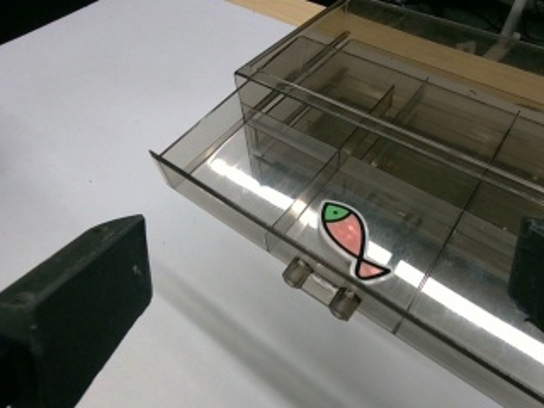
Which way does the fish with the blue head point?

The fish's head is green, not blue, and it points up and to the left.

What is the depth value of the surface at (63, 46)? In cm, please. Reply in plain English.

The camera is 45.5 cm from the surface at (63, 46).

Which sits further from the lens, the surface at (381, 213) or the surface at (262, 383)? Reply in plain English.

the surface at (262, 383)

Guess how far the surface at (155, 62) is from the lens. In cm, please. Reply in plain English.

Estimated at 42.2 cm.

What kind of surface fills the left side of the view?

It is a plain, white, flat surface.

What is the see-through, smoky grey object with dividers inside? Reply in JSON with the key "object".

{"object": "compartment box"}

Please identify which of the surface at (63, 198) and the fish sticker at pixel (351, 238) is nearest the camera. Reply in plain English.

It looks like the fish sticker at pixel (351, 238) is nearer.

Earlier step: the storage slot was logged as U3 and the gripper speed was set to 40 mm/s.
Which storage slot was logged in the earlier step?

The storage slot logged was U3.

